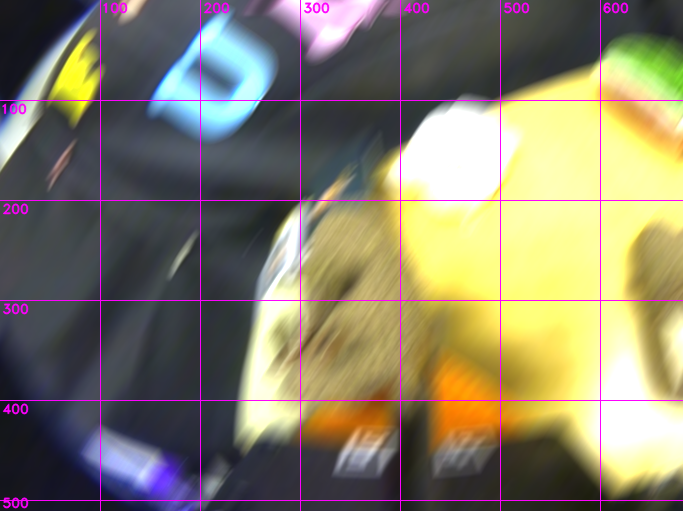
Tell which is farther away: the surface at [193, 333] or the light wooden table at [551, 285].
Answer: surface at [193, 333]
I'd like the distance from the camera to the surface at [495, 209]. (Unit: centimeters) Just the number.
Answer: 40
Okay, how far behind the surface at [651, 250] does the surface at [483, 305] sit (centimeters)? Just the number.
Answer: 20
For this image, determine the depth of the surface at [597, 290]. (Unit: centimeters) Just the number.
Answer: 24
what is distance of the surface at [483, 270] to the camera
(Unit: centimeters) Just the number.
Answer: 38
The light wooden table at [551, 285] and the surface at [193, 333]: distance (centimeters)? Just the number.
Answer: 112
